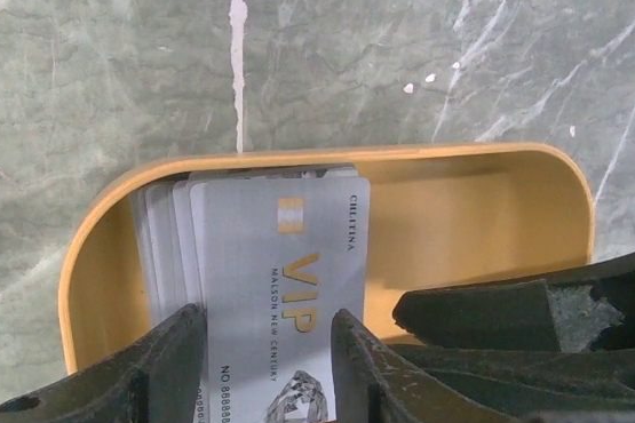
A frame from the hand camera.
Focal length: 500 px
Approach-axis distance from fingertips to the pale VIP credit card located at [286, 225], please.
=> 0.022m
